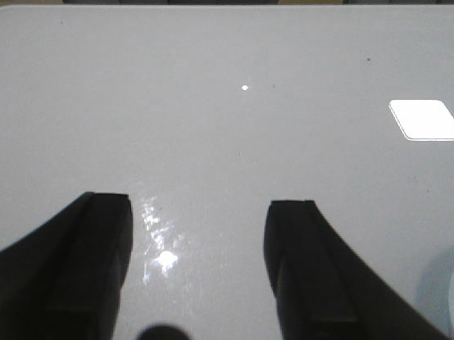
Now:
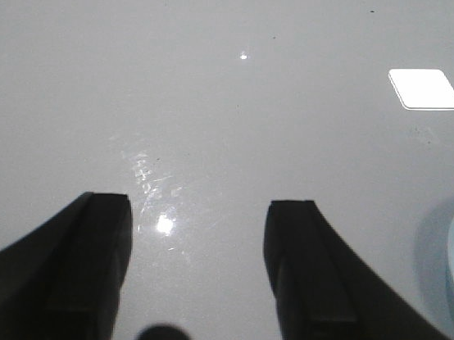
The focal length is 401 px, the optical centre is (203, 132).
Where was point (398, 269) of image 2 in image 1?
hidden
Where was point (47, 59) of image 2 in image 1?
[53, 108]
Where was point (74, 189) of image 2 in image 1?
hidden
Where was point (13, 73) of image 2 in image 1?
[20, 122]
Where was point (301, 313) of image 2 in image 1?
on the gripper
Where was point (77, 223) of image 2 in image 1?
on the gripper
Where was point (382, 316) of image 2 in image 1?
on the gripper
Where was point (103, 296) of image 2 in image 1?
on the gripper
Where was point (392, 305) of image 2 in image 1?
on the gripper
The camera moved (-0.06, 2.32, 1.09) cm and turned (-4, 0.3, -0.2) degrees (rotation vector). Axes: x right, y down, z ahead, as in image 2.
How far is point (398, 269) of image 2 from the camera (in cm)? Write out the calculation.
In image 1: hidden, so can't triangulate
Depth ~ 32.2 cm
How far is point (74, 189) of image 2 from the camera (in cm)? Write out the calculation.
In image 1: hidden, so can't triangulate
Depth ~ 37.2 cm
